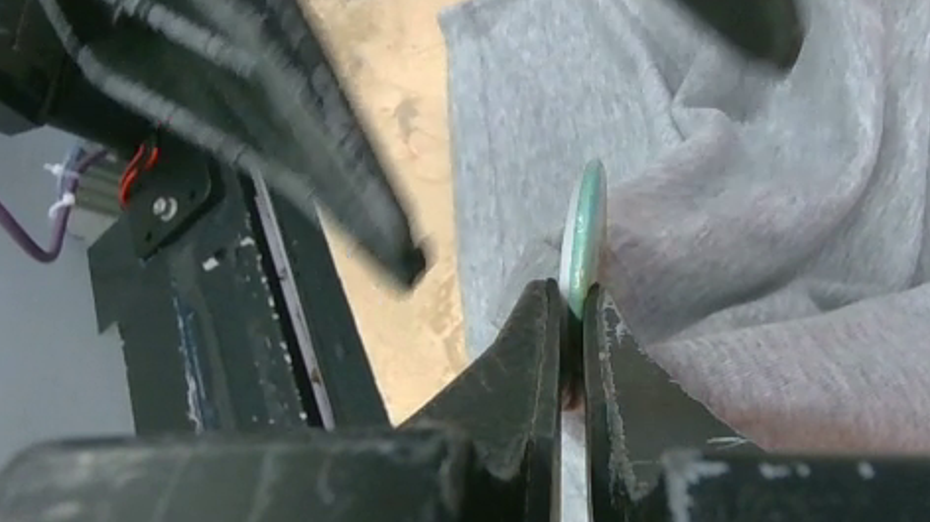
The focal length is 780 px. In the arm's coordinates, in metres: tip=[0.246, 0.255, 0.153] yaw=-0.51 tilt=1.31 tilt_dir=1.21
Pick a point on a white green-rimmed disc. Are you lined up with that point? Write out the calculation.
White green-rimmed disc: pixel (588, 213)
Spot straight below the gripper: (575, 300)
Offset right in the picture ≈ 0.009 m
Offset up in the picture ≈ 0.013 m
Picture right, in the arm's axes = (cos(yaw), sin(yaw)) = (cos(-0.51), sin(-0.51)) = (0.873, -0.488)
Picture up, in the arm's axes = (-sin(yaw), cos(yaw)) = (0.488, 0.873)
Move = offset right × picture right + offset up × picture up = 0.009 × (0.873, -0.488) + 0.013 × (0.488, 0.873) = (0.014, 0.007) m
New position = tip + move = (0.246, 0.255) + (0.014, 0.007) = (0.260, 0.262) m
Distance to move = √(0.014² + 0.007²) = 0.016 m
Lined up (within 0.02 m)? 0.016 < 0.02, so yes
